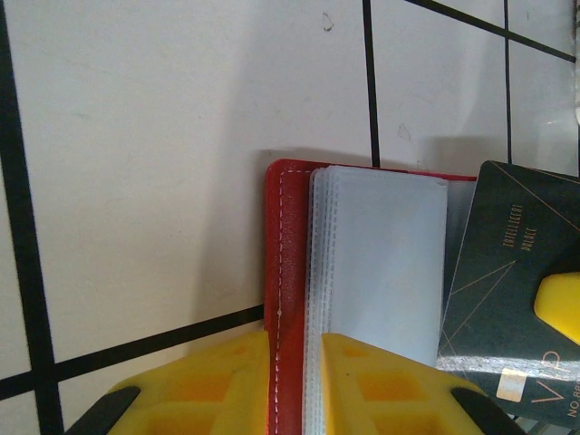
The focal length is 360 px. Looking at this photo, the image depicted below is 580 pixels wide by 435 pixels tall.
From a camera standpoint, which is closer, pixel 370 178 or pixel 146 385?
pixel 146 385

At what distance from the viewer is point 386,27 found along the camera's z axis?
4.89 inches

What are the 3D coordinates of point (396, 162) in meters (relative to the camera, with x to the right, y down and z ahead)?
(0.039, -0.021, 0.129)

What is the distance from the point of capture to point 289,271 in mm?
93

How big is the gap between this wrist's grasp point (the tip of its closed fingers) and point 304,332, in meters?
0.005

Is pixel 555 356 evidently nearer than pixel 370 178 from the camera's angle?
No

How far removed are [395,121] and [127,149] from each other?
0.091m

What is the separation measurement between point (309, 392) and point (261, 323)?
22 millimetres

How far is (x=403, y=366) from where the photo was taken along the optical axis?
72mm

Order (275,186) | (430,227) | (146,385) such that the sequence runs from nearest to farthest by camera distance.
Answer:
(146,385)
(275,186)
(430,227)

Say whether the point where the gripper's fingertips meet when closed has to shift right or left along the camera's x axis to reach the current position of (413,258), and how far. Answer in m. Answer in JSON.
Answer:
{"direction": "right", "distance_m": 0.038}

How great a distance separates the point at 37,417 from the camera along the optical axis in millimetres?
70

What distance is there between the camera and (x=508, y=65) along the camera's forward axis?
0.176m

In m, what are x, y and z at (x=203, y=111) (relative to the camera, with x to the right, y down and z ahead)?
(-0.021, -0.026, 0.087)

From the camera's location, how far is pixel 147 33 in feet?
0.260

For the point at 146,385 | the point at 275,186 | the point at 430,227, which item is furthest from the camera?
the point at 430,227

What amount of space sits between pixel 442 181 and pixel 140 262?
0.097m

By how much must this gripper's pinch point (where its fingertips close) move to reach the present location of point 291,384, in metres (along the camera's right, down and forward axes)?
(-0.001, 0.009, 0.000)

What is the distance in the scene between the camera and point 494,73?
168mm

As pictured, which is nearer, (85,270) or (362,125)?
(85,270)

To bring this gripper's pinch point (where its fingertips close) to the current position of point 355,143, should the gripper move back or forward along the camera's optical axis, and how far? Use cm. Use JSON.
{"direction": "forward", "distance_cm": 2.3}

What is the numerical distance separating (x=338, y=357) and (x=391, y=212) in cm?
4.7

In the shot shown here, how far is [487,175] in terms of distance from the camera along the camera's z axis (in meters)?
0.122

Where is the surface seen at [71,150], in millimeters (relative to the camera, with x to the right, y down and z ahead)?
(-44, -14, 72)

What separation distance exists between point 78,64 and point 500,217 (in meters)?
0.129

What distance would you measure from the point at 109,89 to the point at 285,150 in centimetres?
4.6

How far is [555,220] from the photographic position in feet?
0.390
